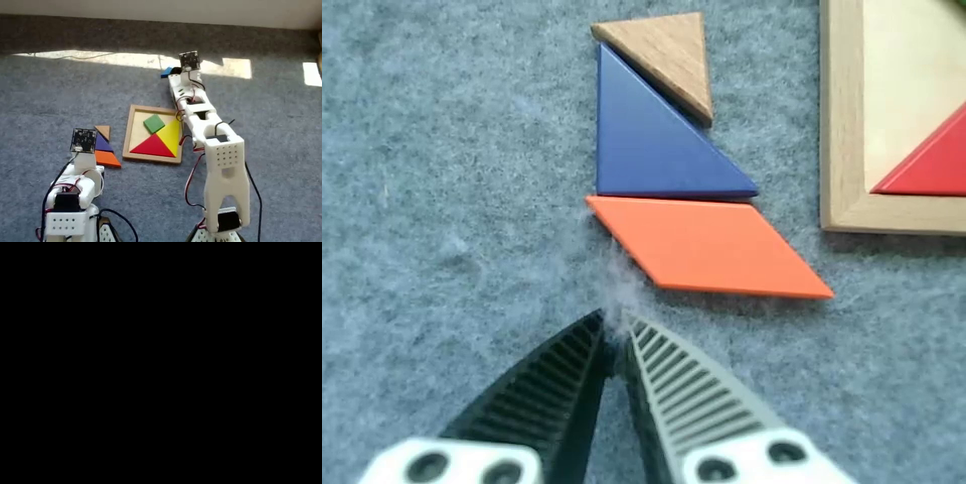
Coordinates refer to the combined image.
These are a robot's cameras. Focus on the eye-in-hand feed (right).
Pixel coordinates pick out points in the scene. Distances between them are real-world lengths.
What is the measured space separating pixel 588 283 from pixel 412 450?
0.069 m

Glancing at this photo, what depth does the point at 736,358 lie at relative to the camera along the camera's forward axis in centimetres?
13.0

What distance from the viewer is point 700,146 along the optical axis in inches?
5.09

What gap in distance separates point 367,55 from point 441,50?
0.99 inches

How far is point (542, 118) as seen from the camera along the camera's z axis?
0.142 metres

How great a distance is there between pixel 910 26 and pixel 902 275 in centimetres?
7.4

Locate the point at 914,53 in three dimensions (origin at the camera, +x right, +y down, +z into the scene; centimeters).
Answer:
(8.0, -5.6, 13.5)

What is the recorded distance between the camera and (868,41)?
136 millimetres

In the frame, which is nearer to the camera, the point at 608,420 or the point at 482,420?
the point at 482,420

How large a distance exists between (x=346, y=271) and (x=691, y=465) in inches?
4.83

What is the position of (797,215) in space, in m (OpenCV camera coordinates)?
(0.045, -0.008, 0.135)

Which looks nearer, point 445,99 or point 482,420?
point 482,420

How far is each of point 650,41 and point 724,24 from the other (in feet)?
0.088

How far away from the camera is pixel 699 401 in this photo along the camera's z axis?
91 millimetres

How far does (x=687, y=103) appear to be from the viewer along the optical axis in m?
0.132

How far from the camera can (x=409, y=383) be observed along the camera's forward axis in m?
0.134

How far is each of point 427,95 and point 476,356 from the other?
3.28 inches

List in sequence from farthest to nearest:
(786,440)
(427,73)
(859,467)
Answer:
1. (427,73)
2. (859,467)
3. (786,440)

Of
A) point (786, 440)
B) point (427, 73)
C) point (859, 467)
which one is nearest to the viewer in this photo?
point (786, 440)

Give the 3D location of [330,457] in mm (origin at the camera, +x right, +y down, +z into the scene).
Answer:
(-92, 63, 133)

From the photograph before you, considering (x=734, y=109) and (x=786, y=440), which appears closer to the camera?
(x=786, y=440)

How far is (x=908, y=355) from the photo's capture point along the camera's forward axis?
0.128 metres

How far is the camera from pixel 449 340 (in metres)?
0.135
